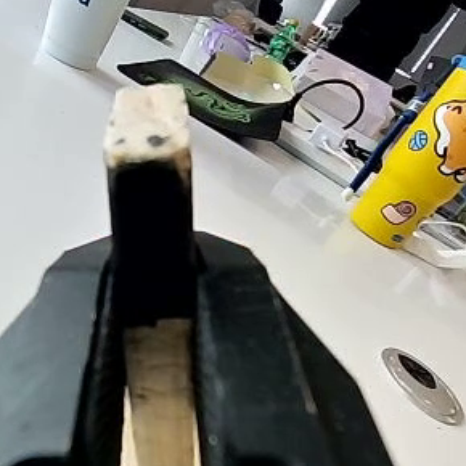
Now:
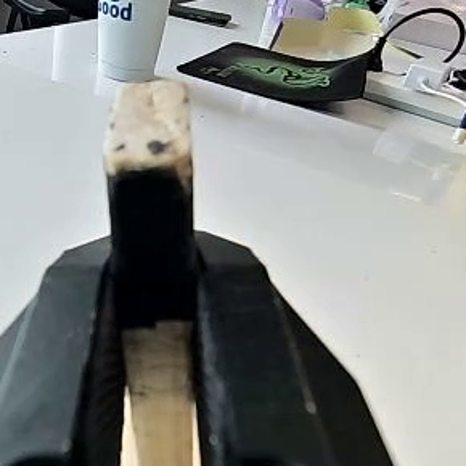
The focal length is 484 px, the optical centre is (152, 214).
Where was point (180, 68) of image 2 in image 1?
[120, 67]
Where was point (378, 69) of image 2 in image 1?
[290, 121]
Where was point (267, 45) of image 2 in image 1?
[198, 71]
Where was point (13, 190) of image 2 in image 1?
out of view
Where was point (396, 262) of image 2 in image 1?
[293, 290]
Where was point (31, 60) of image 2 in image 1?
out of view
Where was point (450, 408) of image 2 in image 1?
hidden
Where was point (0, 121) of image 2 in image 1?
out of view
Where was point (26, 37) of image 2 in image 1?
out of view
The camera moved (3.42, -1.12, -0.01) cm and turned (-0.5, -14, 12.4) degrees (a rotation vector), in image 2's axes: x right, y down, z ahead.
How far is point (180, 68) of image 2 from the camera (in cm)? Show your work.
Match in image 1: (120, 67)
Lens distortion: small
With the camera's turn undone = (120, 67) rotated by (0.5, 14, -12.4) degrees = (206, 59)
Parallax in x = 206 - 180 = 26 px
Pixels from centre = 206 - 152 = 54 px
Depth = (focal length * move right - pixels from centre * move ahead) / parallax = (484 * 3.42 - 54 * (-0.01)) / 26 = (1655.28 - (-0.54)) / 26 = 1655.82 / 26 = 63.7 cm
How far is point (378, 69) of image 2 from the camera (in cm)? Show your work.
Match in image 1: (290, 121)
Lens distortion: small
With the camera's turn undone = (290, 121) rotated by (0.5, 14, -12.4) degrees = (402, 63)
Parallax in x = 402 - 378 = 24 px
Pixels from centre = 402 - 152 = 250 px
Depth = (focal length * move right - pixels from centre * move ahead) / parallax = (484 * 3.42 - 250 * (-0.01)) / 24 = (1655.28 - (-2.5)) / 24 = 1657.78 / 24 = 69.1 cm
